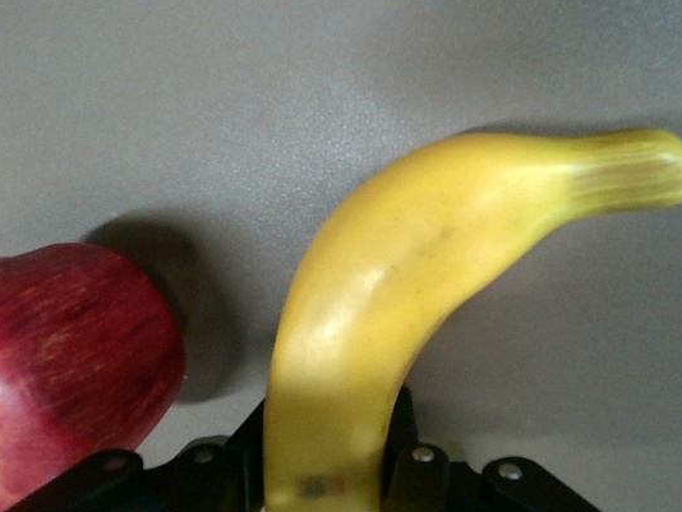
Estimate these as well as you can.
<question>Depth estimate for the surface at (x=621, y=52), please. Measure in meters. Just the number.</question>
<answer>0.110</answer>
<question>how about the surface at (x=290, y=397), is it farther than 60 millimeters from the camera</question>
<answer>Yes.</answer>
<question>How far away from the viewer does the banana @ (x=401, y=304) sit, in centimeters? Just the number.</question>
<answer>11.0</answer>
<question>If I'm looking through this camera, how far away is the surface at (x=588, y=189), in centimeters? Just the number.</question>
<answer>10.3</answer>
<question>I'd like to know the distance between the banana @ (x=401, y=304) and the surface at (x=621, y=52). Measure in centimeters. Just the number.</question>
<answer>7.8</answer>
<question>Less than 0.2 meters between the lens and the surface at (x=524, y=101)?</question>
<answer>Yes.</answer>
